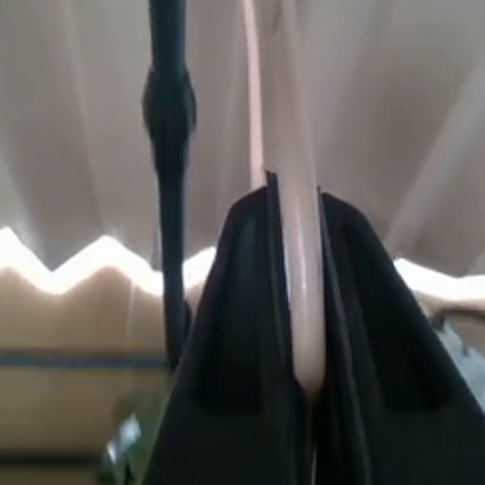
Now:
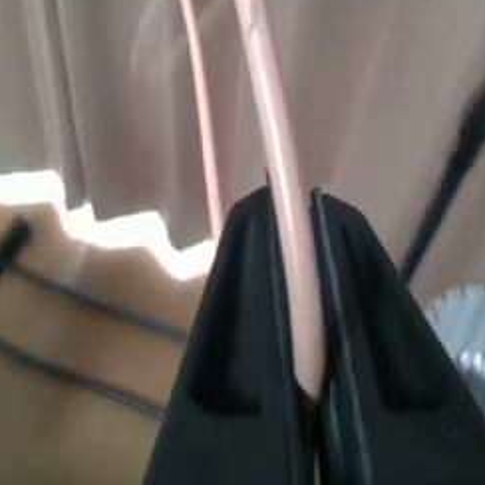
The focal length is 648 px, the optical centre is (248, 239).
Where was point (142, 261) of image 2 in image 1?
out of view
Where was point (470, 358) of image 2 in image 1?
hidden
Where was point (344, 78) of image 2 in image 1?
[47, 36]
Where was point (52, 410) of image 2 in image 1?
out of view
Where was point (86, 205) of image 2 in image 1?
out of view
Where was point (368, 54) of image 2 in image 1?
[61, 2]
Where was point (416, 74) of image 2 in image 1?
[128, 10]
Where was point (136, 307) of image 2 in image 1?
out of view
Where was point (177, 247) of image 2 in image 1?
out of view
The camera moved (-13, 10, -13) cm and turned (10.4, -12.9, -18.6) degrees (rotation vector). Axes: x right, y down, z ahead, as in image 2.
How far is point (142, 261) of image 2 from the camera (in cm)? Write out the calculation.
Match in image 1: out of view, so can't triangulate
Depth by eye ≈ 129.1 cm
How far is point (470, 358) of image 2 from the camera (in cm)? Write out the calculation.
Match in image 1: hidden, so can't triangulate
Depth by eye ≈ 90.5 cm
